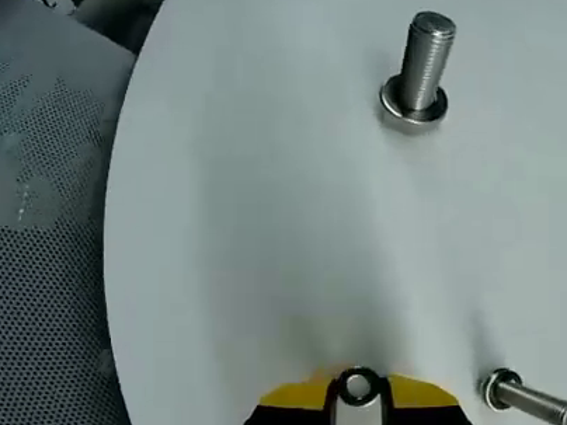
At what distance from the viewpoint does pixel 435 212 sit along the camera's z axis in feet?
0.43

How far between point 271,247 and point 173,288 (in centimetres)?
5.8

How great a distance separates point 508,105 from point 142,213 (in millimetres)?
240

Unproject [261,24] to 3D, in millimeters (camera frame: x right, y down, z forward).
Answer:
(-26, -157, 212)

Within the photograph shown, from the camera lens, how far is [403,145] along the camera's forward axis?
147 mm

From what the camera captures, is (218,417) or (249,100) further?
(249,100)

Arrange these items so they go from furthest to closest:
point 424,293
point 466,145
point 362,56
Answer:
point 362,56 → point 466,145 → point 424,293

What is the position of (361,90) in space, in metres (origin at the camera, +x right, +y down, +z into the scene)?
(0.044, -0.075, 0.165)

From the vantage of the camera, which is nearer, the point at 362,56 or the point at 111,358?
the point at 111,358

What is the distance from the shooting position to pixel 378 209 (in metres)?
0.14

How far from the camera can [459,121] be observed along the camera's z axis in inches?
5.73

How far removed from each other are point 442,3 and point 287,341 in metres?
0.30

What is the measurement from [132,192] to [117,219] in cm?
2.0

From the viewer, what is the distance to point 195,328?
13.7 cm

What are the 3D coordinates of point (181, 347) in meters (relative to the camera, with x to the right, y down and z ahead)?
(-0.055, 0.066, 0.135)

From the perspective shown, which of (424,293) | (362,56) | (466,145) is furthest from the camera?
(362,56)

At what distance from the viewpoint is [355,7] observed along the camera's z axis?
20.2 centimetres

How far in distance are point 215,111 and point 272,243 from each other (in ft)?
0.32

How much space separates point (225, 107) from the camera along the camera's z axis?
18.2cm

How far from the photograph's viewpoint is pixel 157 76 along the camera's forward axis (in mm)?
216

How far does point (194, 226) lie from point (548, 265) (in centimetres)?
19.1

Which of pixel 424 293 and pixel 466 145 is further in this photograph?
pixel 466 145

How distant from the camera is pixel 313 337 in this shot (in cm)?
12.3
